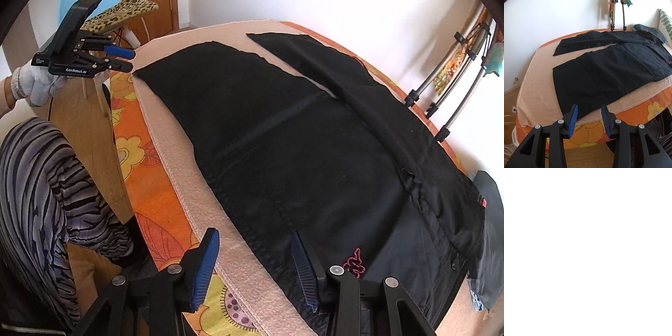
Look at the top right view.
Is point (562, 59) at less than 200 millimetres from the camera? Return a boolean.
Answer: false
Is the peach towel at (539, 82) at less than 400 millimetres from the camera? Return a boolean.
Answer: true
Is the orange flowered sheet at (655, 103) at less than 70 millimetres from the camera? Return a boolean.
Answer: false
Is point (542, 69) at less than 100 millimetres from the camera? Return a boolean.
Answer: false
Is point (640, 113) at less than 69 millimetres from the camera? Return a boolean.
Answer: false
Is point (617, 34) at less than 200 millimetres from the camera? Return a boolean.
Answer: false
